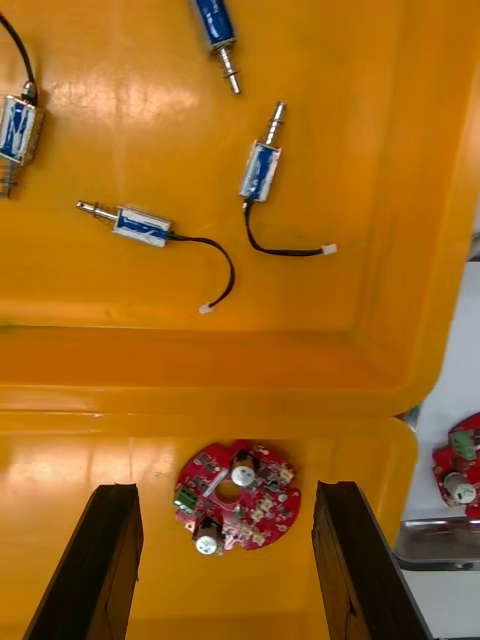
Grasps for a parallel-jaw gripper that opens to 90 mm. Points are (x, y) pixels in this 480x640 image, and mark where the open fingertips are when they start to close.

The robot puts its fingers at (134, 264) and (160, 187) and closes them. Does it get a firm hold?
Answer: Yes

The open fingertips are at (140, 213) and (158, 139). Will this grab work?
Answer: No

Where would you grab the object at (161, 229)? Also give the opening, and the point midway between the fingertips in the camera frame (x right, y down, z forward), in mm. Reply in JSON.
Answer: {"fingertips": [[144, 258], [158, 196]], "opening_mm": 37, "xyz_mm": [-46, -47, 228]}

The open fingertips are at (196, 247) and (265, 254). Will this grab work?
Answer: No

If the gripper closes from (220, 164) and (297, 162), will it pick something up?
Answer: Yes

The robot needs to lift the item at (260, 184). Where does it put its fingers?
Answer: [[220, 175], [290, 184]]

